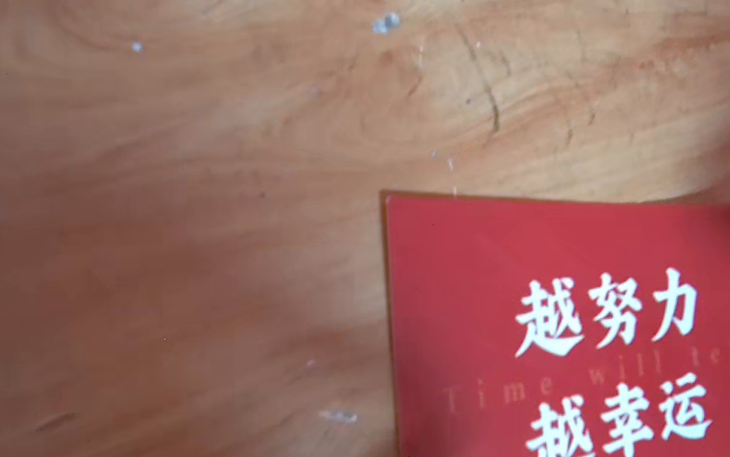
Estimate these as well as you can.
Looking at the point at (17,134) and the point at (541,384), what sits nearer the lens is the point at (17,134).
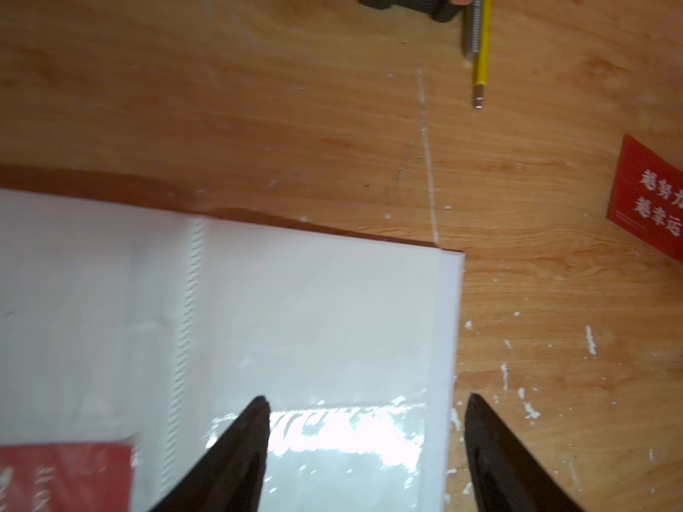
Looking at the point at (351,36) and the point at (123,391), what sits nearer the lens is the point at (123,391).
